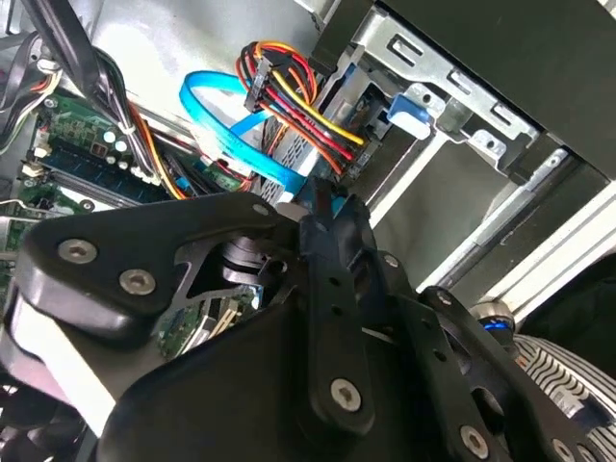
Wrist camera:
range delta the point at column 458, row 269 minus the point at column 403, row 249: -2.8 inches
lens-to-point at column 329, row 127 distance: 5.9 inches
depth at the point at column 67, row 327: 2.6 inches
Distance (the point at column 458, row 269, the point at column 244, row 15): 8.6 inches
